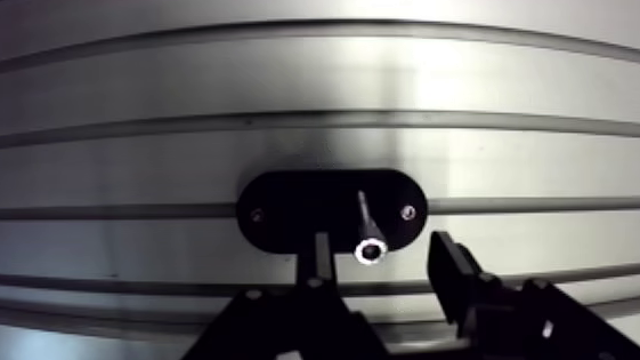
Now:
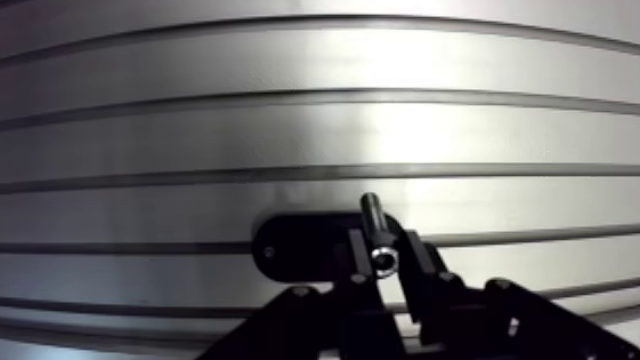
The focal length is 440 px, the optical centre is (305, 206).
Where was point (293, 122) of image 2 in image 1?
[289, 60]
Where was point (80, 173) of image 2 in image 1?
[47, 126]
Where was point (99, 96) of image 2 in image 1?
[69, 39]
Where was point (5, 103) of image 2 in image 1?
out of view
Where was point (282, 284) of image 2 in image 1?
[270, 255]
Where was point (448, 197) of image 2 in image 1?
[473, 152]
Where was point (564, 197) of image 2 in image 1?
[603, 158]
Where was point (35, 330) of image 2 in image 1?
[4, 308]
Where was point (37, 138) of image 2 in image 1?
[3, 90]
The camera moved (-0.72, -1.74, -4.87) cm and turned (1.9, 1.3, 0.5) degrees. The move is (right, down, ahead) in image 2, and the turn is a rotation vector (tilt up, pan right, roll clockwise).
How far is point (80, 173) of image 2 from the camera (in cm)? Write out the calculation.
Same point in image 1: (47, 126)
Lens distortion: too large to triangulate
Depth by eye ~ 28.9 cm
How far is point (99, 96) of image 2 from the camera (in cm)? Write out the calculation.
Same point in image 1: (69, 39)
Lens distortion: too large to triangulate
Depth by eye ~ 27.7 cm
